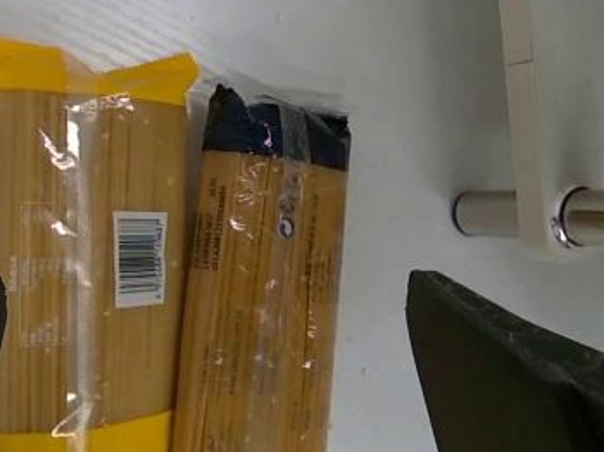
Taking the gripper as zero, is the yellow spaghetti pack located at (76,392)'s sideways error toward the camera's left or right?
Left.

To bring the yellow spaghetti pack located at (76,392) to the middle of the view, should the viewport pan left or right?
Left.

